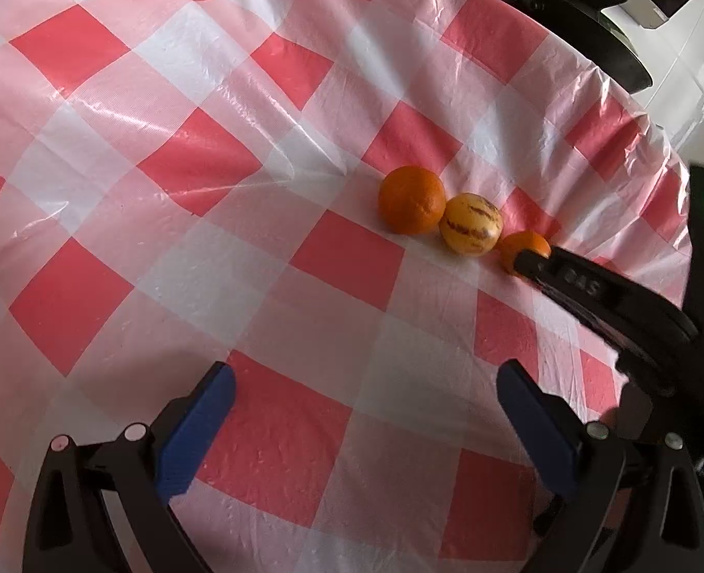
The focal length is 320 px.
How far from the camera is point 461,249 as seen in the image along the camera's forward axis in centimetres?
21.2

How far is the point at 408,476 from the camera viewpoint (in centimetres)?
11.7

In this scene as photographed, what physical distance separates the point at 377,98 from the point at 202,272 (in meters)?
0.167

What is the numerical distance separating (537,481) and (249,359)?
0.165 meters

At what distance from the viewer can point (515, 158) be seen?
0.199 meters

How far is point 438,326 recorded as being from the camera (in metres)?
0.174

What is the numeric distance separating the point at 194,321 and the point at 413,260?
13.5 cm

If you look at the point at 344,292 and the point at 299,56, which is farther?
the point at 299,56

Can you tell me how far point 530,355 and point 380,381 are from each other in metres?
0.116

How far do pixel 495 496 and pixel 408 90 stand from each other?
255 mm

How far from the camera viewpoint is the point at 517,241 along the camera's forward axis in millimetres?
209

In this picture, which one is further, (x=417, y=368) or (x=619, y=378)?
(x=619, y=378)

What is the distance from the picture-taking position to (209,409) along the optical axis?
9.0cm

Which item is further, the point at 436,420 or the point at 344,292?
the point at 344,292

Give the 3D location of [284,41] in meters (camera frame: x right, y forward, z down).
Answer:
(-0.053, 0.182, -0.182)

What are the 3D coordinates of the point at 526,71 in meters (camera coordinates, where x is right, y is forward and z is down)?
(0.115, 0.152, -0.143)

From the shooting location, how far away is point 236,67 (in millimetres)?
152

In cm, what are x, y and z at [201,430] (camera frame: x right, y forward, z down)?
(-4.7, 8.3, 4.4)

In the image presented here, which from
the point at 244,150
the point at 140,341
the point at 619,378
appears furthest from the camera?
the point at 619,378

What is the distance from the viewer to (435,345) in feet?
0.542

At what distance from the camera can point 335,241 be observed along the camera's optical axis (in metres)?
0.186

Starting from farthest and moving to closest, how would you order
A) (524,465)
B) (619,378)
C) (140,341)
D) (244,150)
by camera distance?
1. (619,378)
2. (244,150)
3. (524,465)
4. (140,341)

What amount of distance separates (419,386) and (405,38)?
217 mm
